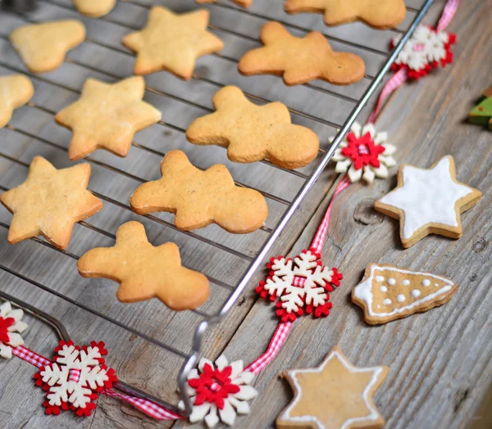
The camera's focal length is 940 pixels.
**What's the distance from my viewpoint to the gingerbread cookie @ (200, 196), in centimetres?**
56.8

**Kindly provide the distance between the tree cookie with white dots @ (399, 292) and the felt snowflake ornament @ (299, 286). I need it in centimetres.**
6.1

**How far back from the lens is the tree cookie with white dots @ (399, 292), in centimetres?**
56.2

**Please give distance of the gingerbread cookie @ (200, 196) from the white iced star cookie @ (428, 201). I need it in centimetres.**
14.3

